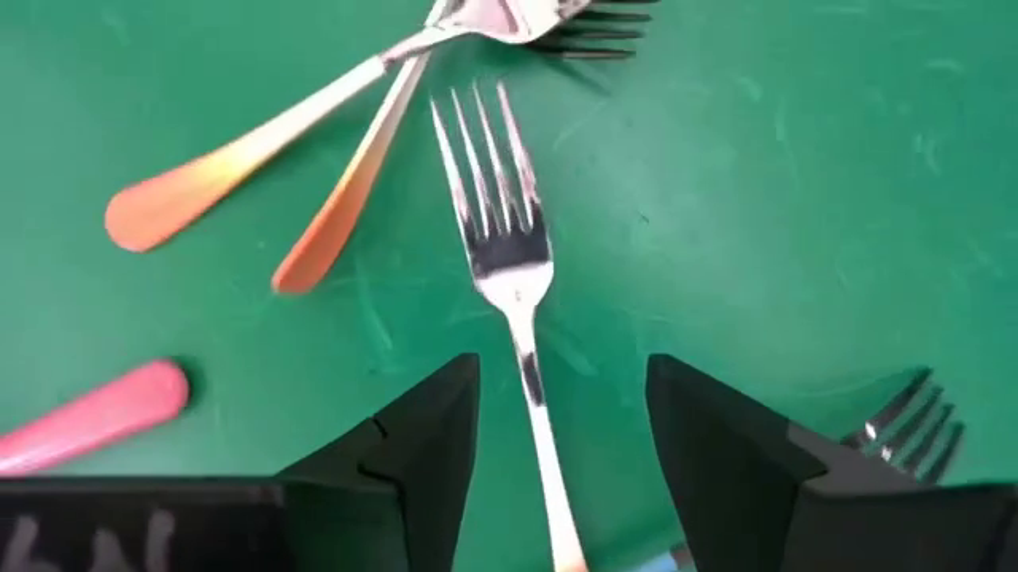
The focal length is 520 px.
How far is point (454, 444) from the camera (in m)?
0.082
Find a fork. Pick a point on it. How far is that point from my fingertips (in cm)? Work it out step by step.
Where the fingertips would meet: pixel (566, 375), depth ~ 10.9 cm
Fork: pixel (907, 436), depth ~ 14.8 cm
Ahead = object depth - fingertip depth = 14.8 - 10.9 = 3.9 cm
Right of the fingertips ~ 10.3 cm
Down from the fingertips ~ 2.5 cm
Distance = sqrt(ahead**2 + right**2 + down**2) = sqrt(3.9**2 + 10.3**2 + 2.5**2) = 11.3 cm
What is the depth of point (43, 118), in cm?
18.2
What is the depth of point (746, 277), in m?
0.154
